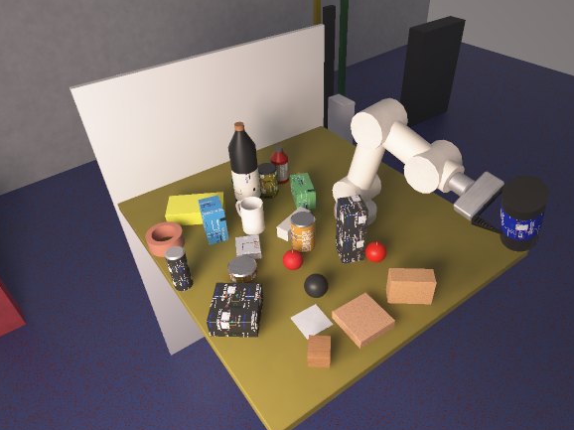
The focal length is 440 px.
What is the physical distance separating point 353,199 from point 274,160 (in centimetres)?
44.5

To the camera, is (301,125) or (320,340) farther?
(301,125)

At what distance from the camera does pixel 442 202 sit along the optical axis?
1.51m

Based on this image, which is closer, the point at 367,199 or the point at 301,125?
the point at 367,199

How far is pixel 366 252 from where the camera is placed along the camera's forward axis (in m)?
1.28

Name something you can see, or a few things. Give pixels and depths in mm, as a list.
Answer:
- box (214, 219): 1340 mm

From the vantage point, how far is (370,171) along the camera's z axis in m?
1.30

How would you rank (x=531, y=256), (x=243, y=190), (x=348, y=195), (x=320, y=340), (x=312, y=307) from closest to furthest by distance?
1. (x=320, y=340)
2. (x=312, y=307)
3. (x=348, y=195)
4. (x=243, y=190)
5. (x=531, y=256)

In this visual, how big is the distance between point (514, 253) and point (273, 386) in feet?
2.71

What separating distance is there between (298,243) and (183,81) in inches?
26.97

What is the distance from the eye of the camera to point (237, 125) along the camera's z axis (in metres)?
1.35

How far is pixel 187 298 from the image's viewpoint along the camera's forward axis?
1.23 meters

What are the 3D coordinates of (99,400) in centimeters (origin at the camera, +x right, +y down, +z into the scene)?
(-85.4, 84.7, 201.1)

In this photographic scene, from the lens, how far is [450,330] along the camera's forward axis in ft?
7.24

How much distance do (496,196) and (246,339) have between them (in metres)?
0.72

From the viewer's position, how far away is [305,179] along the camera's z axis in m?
1.53

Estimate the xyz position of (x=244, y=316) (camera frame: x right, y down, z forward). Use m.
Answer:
(-0.105, 0.253, 1.093)

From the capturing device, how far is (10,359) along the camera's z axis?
2.20 m
